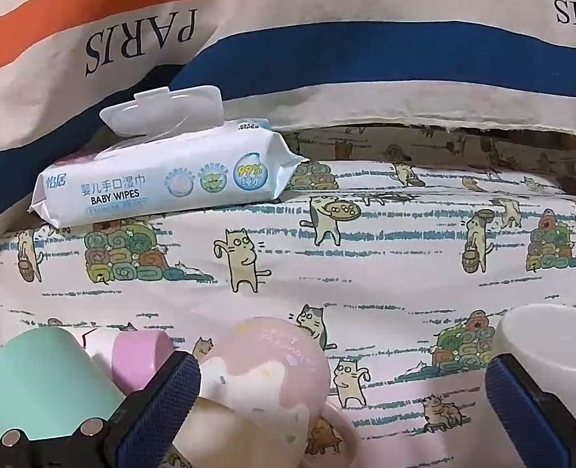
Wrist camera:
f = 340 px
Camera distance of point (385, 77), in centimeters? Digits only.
29.3
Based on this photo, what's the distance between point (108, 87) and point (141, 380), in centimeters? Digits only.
23.2
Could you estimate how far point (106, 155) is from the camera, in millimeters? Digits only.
231
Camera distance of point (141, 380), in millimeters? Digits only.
207
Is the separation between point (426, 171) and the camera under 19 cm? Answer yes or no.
No
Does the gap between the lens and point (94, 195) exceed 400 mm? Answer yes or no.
No
